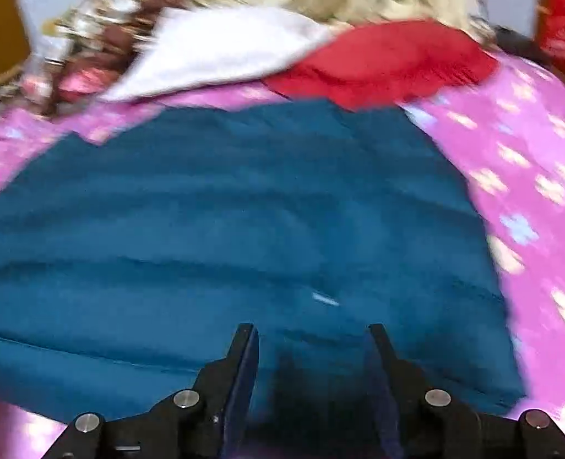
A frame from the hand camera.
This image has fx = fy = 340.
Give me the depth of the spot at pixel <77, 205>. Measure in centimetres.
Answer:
About 21.9 centimetres
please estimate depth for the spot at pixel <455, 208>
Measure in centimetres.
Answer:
About 19.1 centimetres
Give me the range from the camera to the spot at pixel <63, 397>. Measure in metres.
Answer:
About 0.145 metres
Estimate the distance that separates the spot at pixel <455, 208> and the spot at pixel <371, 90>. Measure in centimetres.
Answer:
About 31.4 centimetres
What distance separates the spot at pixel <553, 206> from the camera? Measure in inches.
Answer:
About 11.2 inches
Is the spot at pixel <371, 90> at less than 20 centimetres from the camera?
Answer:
Nope
